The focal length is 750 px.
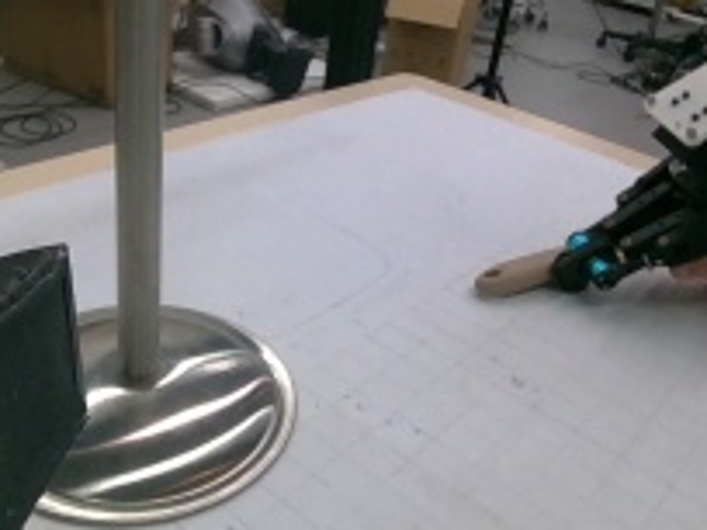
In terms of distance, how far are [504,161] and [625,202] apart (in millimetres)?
205

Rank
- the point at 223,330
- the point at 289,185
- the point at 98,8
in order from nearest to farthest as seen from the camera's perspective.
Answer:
the point at 223,330
the point at 289,185
the point at 98,8

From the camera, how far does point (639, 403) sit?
40.8 centimetres

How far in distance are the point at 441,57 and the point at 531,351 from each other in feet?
8.491

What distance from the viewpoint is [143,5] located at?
0.871 feet

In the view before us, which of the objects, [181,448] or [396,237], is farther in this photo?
[396,237]

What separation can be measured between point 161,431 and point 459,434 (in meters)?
0.141

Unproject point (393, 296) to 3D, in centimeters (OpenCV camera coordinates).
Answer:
(2.4, 1.9, 46.5)

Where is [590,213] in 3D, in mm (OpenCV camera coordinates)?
(194, -43, 617)

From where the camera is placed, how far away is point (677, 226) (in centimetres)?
46.0

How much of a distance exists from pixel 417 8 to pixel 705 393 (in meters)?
2.638

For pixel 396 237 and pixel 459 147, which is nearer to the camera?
pixel 396 237

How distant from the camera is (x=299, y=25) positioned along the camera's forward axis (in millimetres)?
3360

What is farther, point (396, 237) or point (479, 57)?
point (479, 57)

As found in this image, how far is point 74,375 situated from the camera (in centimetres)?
8.8

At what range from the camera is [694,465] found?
0.372 meters

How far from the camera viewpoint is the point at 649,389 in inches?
16.60

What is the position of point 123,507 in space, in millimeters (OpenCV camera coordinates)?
(-92, 96, 300)

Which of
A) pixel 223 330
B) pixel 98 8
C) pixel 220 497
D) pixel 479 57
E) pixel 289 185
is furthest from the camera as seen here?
pixel 479 57

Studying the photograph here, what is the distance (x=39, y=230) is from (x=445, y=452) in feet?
0.956

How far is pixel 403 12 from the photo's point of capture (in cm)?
285.6

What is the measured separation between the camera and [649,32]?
3.717 metres

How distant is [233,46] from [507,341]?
2.399 metres
